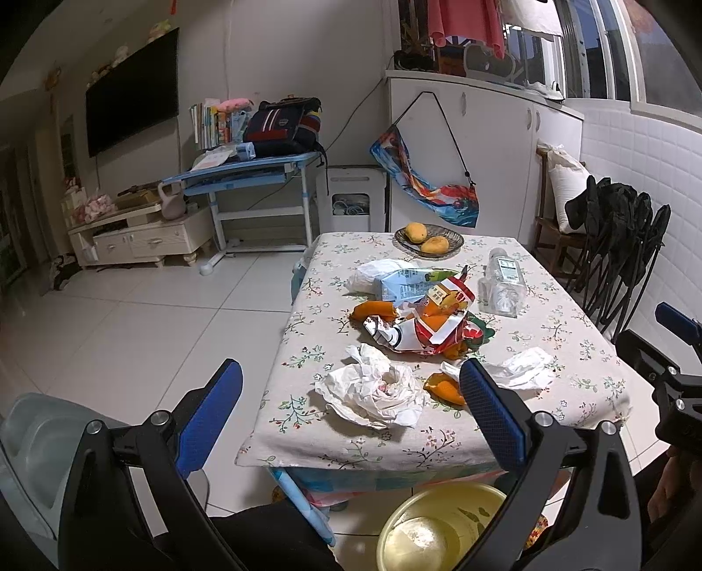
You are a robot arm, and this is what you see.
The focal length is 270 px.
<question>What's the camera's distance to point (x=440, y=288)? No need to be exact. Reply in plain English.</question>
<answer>Its depth is about 30 cm.</answer>
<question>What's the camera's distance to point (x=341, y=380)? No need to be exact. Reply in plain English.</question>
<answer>Its depth is about 26 cm.</answer>
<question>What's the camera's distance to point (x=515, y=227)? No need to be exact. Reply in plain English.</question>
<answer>Its depth is about 134 cm.</answer>
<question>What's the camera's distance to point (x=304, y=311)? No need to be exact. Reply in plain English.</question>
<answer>Its depth is about 39 cm.</answer>
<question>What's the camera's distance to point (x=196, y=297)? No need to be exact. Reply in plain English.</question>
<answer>Its depth is about 121 cm.</answer>
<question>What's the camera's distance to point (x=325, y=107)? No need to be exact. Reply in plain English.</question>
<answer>Its depth is about 129 cm.</answer>
